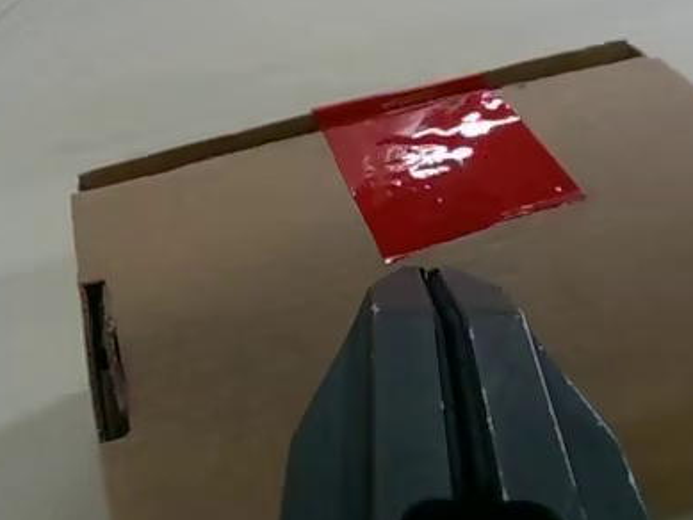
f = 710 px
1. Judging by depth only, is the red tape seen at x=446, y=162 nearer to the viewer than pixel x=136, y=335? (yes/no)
no
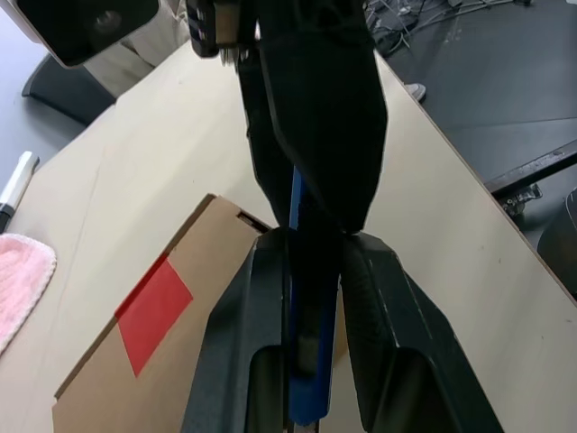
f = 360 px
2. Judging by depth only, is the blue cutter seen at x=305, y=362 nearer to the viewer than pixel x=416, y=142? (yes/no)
yes
